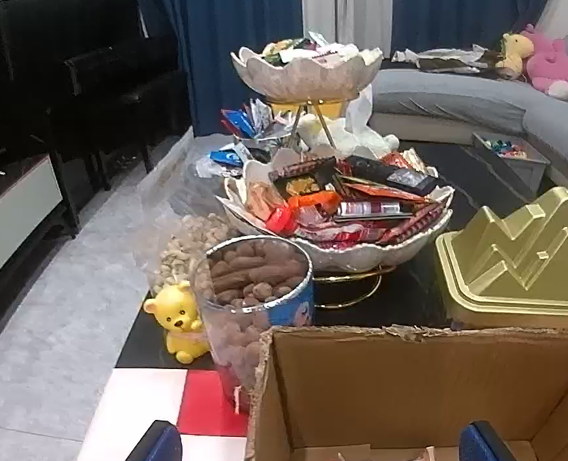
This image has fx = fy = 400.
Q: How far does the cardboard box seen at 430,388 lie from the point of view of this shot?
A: roughly 0.24 m
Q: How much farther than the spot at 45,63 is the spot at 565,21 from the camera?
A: roughly 0.56 m
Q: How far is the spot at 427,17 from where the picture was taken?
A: roughly 2.18 m
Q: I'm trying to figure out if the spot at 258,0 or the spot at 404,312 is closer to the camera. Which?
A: the spot at 404,312
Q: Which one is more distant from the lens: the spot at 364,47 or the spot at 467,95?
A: the spot at 364,47
